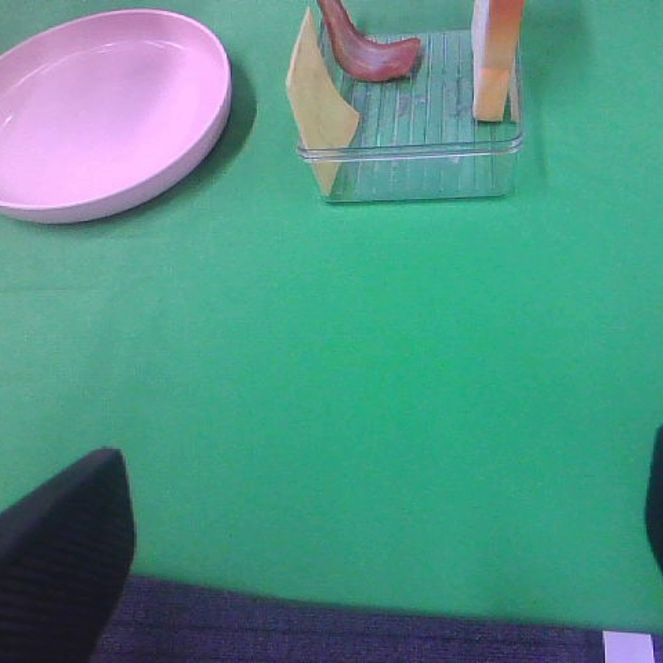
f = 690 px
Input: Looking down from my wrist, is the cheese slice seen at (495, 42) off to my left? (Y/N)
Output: N
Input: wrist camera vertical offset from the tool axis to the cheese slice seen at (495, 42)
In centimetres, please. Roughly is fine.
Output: Up: 7 cm
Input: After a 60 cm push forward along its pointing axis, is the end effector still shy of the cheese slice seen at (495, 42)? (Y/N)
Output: N
